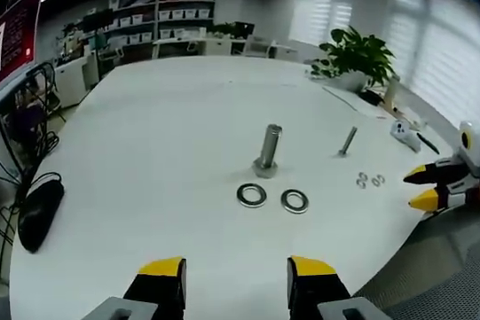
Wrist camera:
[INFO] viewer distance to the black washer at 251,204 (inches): 8
